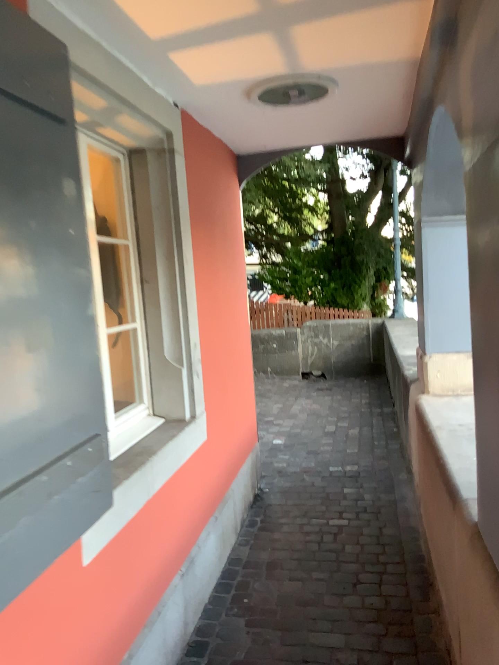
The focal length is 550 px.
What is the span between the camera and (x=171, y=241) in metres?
2.41

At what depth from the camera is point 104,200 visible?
251 cm

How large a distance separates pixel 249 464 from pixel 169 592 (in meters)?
1.66

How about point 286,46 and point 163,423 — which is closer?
point 286,46

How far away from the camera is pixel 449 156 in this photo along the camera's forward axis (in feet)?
8.63

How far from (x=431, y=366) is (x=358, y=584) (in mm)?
1299

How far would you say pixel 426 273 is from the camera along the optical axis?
316cm

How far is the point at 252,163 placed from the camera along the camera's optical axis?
3656mm

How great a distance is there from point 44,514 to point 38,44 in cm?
109

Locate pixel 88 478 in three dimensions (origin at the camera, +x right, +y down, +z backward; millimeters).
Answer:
(-409, 391, -1412)

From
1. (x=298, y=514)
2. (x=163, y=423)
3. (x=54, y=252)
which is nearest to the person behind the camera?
(x=54, y=252)

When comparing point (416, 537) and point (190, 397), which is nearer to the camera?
point (190, 397)

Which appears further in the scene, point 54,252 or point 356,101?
point 356,101

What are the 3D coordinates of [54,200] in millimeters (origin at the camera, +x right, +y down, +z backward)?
(-466, -301, -1328)

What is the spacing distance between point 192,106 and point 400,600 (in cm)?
235

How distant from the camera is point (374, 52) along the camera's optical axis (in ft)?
6.61

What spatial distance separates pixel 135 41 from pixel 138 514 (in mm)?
1570

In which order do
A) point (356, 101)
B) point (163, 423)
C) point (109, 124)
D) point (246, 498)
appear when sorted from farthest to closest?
point (246, 498)
point (356, 101)
point (163, 423)
point (109, 124)

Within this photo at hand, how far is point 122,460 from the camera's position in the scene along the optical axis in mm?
1822

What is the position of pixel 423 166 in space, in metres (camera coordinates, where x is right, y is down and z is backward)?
(0.90, -0.81, -2.82)

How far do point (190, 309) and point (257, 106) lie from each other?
3.41 feet

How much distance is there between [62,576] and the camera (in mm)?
1388

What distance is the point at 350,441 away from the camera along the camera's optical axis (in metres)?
4.42
